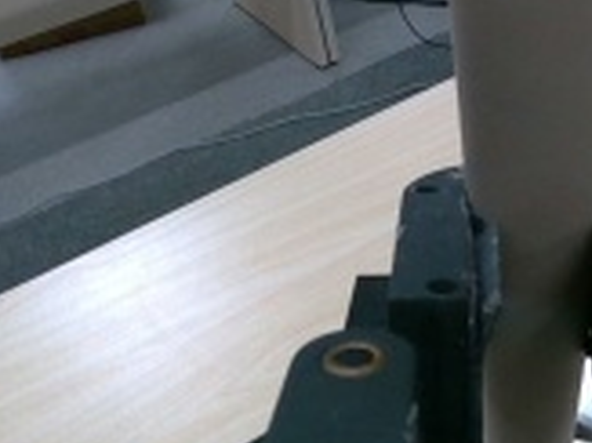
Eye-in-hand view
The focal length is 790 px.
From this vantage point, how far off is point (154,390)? 450 mm
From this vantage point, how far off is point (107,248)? 550 mm
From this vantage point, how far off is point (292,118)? 1795 mm
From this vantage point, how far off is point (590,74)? 74 mm
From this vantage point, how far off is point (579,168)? 82 mm
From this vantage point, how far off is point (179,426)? 426 mm
